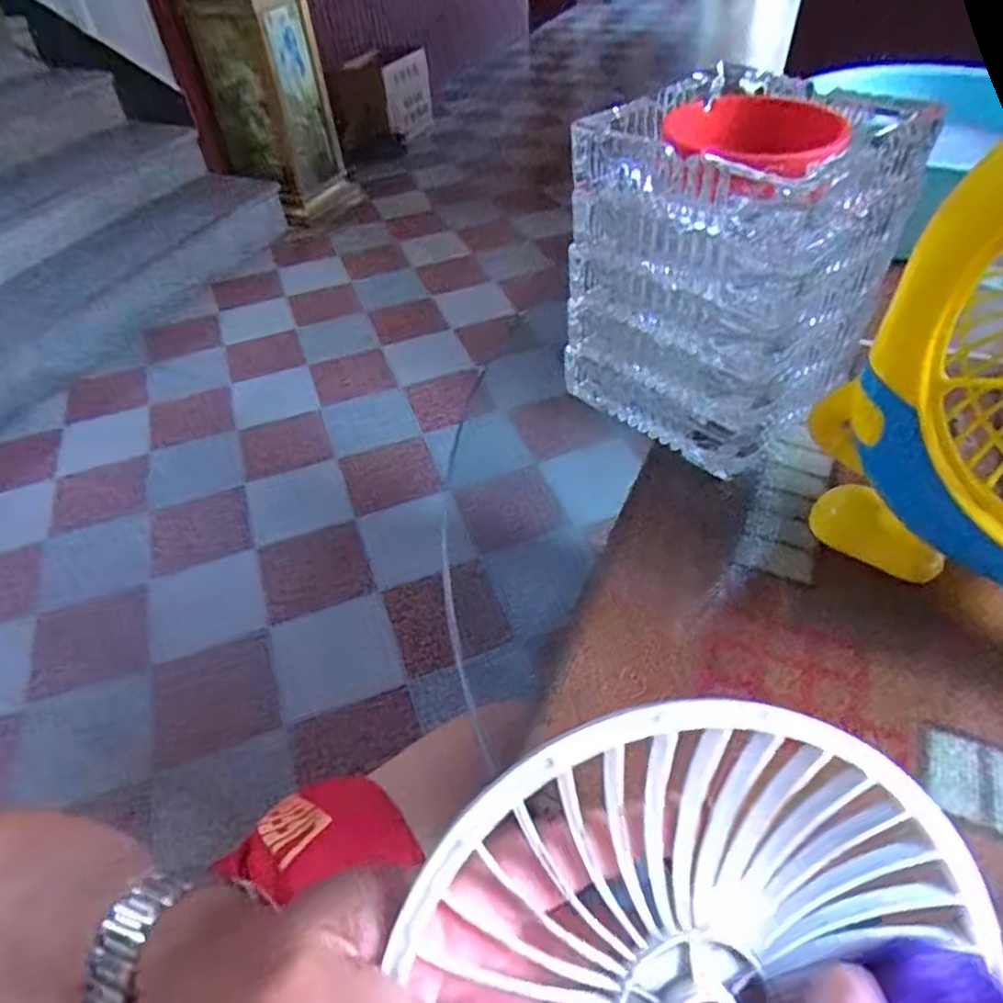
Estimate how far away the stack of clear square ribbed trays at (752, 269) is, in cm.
42.9
